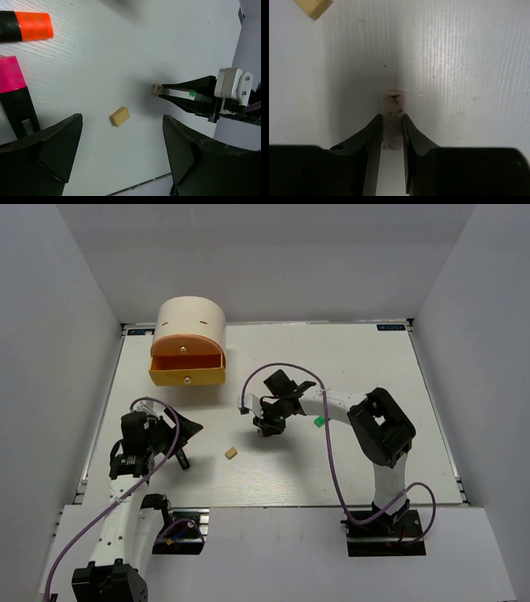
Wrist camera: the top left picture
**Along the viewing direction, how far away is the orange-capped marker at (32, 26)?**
Approximately 16.2 centimeters.

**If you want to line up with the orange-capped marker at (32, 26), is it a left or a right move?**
Left.

